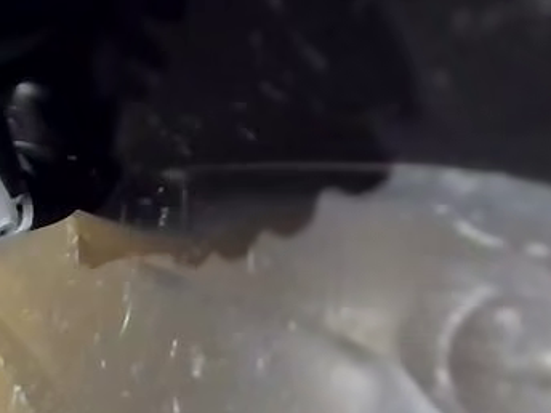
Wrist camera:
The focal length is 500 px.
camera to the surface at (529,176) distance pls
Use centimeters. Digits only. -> 10.0
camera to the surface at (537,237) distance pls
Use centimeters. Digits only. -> 10.2
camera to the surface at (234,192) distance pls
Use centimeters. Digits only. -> 11.9
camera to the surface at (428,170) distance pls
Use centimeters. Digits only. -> 10.6
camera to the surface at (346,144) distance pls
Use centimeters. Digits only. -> 10.7
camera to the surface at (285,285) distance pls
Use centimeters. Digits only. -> 11.5
